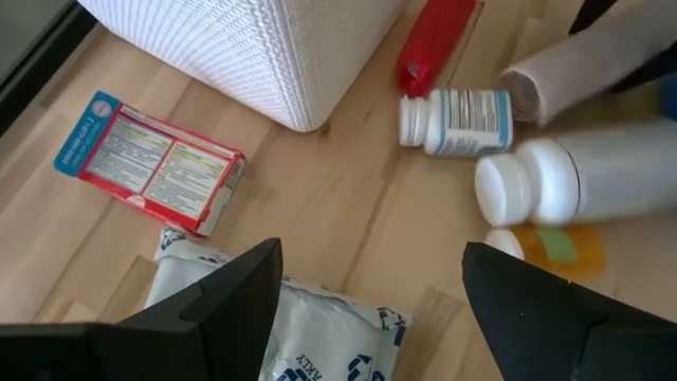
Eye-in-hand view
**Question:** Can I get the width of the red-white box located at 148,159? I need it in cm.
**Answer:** 7 cm

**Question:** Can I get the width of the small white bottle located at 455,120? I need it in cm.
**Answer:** 6 cm

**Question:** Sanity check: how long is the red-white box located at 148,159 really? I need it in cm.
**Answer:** 14 cm

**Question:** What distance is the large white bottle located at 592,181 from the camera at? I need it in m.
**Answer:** 0.24 m

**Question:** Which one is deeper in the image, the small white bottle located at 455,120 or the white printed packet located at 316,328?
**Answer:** the small white bottle

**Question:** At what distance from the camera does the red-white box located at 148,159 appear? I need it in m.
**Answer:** 0.29 m

